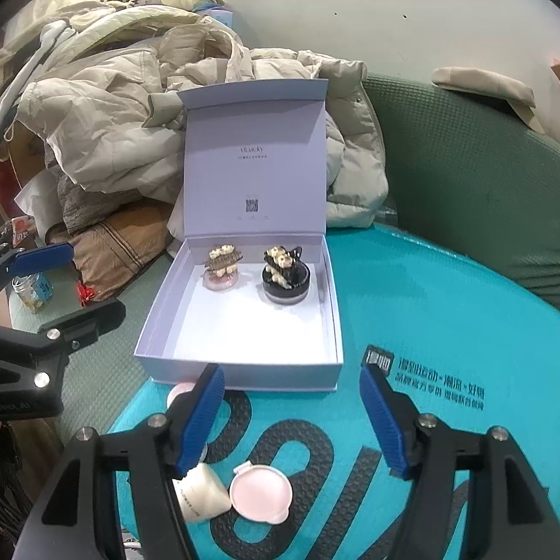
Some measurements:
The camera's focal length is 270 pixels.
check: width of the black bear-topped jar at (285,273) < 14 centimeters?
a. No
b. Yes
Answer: b
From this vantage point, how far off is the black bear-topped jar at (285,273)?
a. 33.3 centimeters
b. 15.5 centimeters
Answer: a
